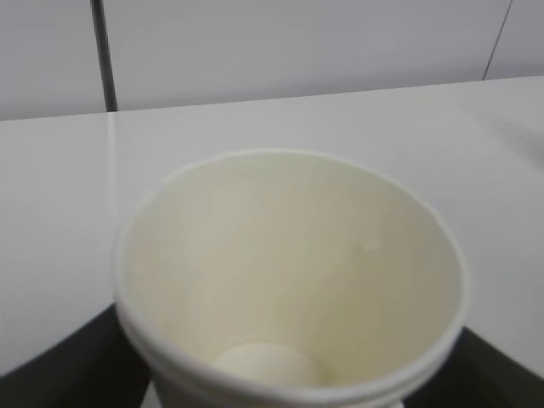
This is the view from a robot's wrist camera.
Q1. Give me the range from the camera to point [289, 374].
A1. approx. 0.143 m

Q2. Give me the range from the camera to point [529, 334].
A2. approx. 0.179 m

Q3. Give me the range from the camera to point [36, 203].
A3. approx. 0.222 m

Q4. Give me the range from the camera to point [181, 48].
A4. approx. 0.321 m

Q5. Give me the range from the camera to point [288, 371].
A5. approx. 0.144 m

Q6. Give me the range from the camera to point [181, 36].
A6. approx. 0.317 m

